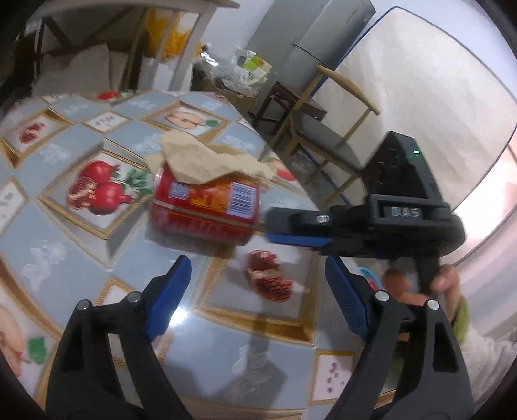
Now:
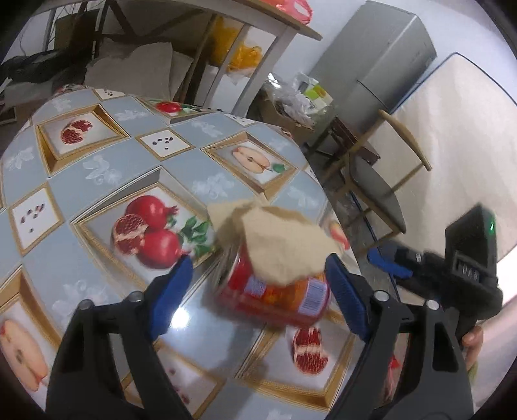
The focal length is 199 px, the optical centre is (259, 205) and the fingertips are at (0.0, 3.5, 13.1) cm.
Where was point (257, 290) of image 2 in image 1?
[180, 194]
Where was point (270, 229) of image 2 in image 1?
[184, 139]
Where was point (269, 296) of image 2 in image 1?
[194, 199]
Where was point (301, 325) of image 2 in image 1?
[241, 237]
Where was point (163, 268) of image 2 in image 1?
[110, 212]
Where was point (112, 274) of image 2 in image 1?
[68, 227]
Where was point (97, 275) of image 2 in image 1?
[56, 231]
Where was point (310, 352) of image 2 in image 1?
[269, 276]
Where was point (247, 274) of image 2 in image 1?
[170, 182]
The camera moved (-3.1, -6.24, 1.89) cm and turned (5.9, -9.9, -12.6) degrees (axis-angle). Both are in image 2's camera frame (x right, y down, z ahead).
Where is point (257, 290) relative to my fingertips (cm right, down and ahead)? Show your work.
In image 1: (180, 194)
Lens distortion: too large to triangulate
Depth ≈ 13.0 cm
Right of the camera ≈ -0.2 cm
Down from the camera ≈ 6.0 cm
Offset = (right, down, depth) - fingertips = (-0.2, 6.0, 13.0) - (0.0, 3.5, 13.1) = (-0.2, 2.5, -0.1) cm
Between the fingers? no
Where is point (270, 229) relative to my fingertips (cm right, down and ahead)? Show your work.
In image 1: (184, 139)
Lens distortion: too large to triangulate
Depth ≈ 14.1 cm
Right of the camera = (x - centre x) × depth / focal length = (270 - 259) × 14.1 / 199 = 0.8 cm
Down from the camera = (y - centre y) × depth / focal length = (229 - 205) × 14.1 / 199 = 1.7 cm
Offset = (right, down, depth) - fingertips = (0.8, 1.7, 14.1) - (0.0, 3.5, 13.1) = (0.8, -1.8, 1.0) cm
Between the fingers? maybe
